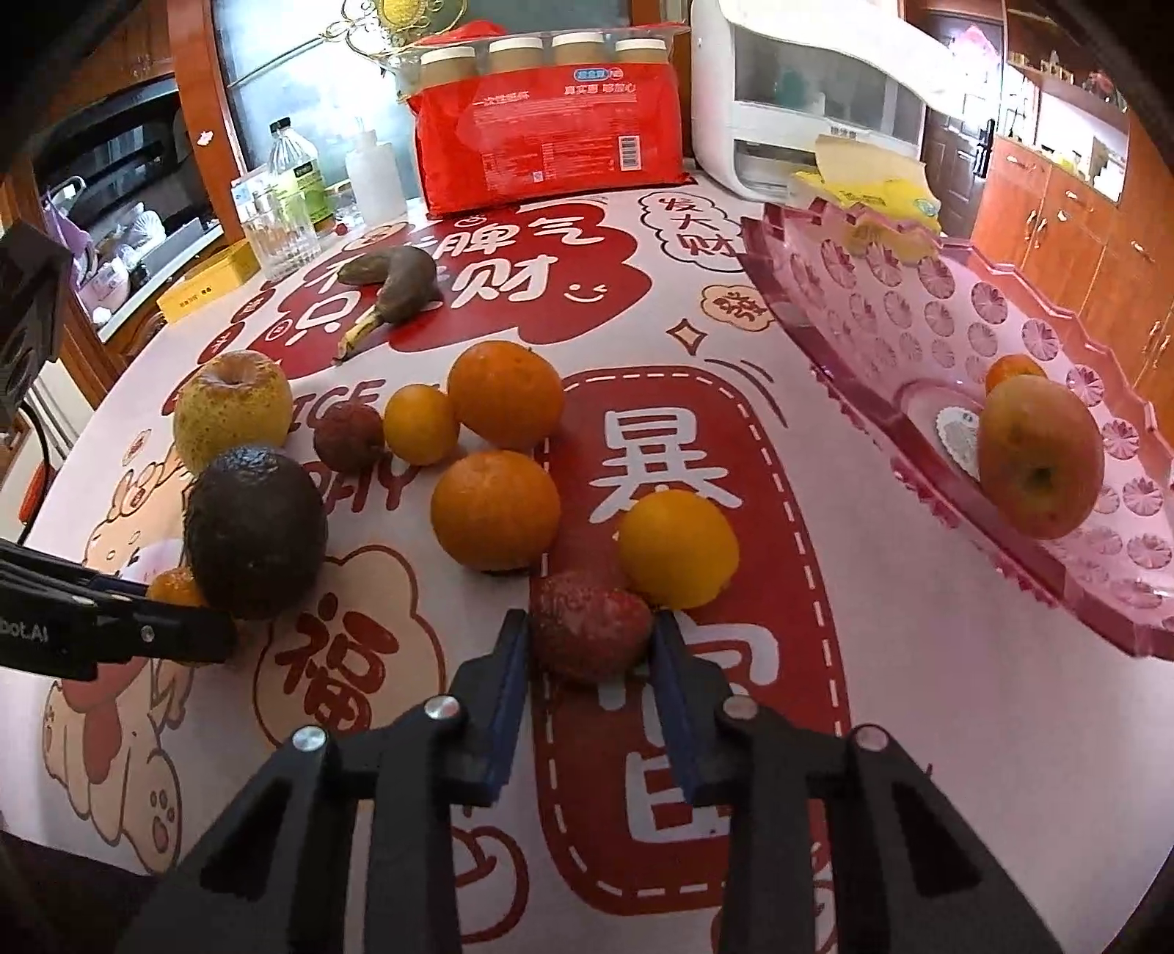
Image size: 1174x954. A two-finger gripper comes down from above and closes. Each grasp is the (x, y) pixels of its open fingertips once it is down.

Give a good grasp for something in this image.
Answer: [[418, 567], [589, 495]]

